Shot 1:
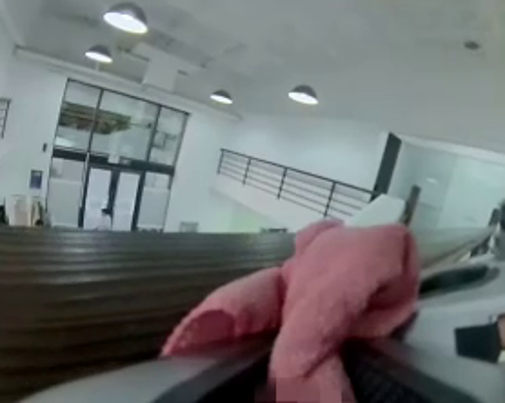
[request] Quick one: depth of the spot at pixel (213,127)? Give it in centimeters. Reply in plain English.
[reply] Roughly 834 cm from the viewpoint.
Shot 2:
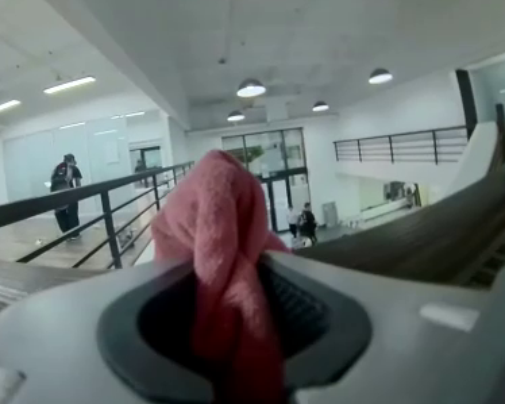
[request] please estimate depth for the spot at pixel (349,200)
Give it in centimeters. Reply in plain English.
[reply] Its depth is about 878 cm.
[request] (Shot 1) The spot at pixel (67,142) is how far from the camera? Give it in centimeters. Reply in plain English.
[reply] 618 cm.
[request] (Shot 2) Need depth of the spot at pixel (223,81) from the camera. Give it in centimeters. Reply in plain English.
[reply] Roughly 533 cm.
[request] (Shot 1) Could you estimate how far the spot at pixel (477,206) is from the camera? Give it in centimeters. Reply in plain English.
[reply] Estimated at 442 cm.
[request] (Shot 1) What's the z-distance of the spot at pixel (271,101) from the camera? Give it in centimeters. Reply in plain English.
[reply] I'd say 670 cm.
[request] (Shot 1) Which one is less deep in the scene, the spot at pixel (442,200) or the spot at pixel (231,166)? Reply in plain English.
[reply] That would be the spot at pixel (442,200).
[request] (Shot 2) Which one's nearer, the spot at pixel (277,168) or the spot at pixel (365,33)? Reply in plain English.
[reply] The spot at pixel (365,33) is closest.
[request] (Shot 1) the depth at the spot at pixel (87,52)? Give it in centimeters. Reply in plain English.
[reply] The camera is 445 cm from the spot at pixel (87,52).
